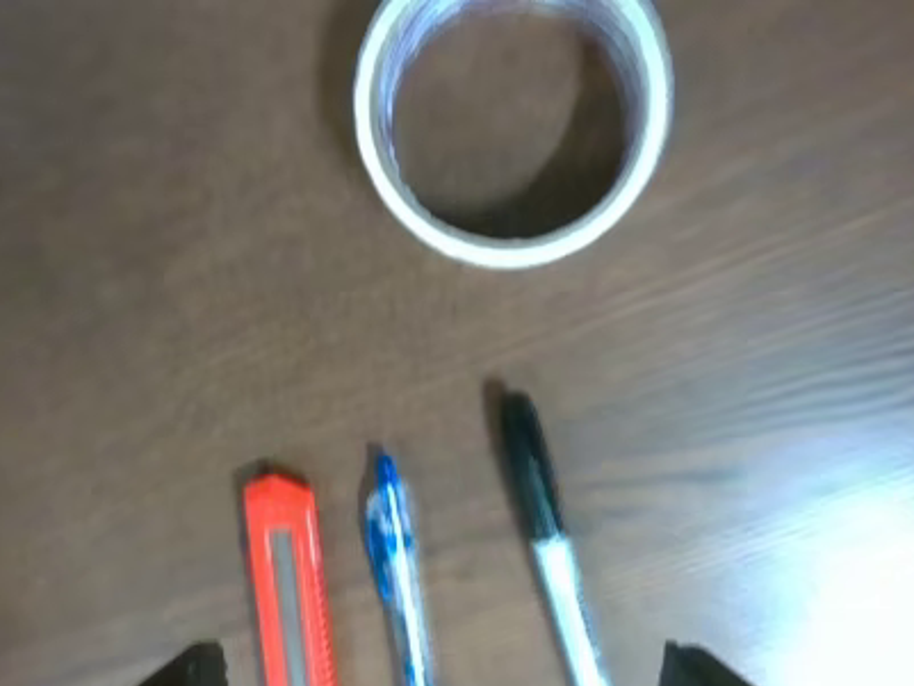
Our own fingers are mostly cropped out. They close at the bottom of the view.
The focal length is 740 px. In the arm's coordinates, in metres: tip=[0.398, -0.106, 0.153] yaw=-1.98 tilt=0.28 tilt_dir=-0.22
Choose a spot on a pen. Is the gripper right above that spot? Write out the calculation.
Pen: pixel (525, 445)
Spot straight below the gripper: (477, 437)
Gap right in the image ≈ 0.016 m
Gap up in the image ≈ -0.002 m
Image right, in the arm's axes = (cos(yaw), sin(yaw)) = (cos(-1.98), sin(-1.98)) = (-0.398, -0.917)
Image up, in the arm's axes = (-sin(yaw), cos(yaw)) = (0.917, -0.398)
Move = gap right × image right + gap up × image up = 0.016 × (-0.398, -0.917) + (-0.002) × (0.917, -0.398) = (-0.008, -0.014) m
Target = tip + move = (0.398, -0.106) + (-0.008, -0.014) = (0.390, -0.120) m
Distance to move = √((-0.008)² + (-0.014)²) = 0.016 m
Lined up (within 0.02 m)? 0.016 < 0.02, so yes
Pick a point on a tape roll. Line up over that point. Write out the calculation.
Tape roll: pixel (634, 60)
Spot straight below the gripper: (477, 437)
Gap right in the image ≈ 0.045 m
Gap up in the image ≈ 0.118 m
Image right, in the arm's axes = (cos(yaw), sin(yaw)) = (cos(-1.98), sin(-1.98)) = (-0.398, -0.917)
Image up, in the arm's axes = (-sin(yaw), cos(yaw)) = (0.917, -0.398)
Move = gap right × image right + gap up × image up = 0.045 × (-0.398, -0.917) + 0.118 × (0.917, -0.398) = (0.090, -0.088) m
Target = tip + move = (0.398, -0.106) + (0.090, -0.088) = (0.488, -0.194) m
Distance to move = √(0.090² + (-0.088)²) = 0.126 m
Lined up already (within 0.02 m)? 0.126 ≥ 0.02, so no
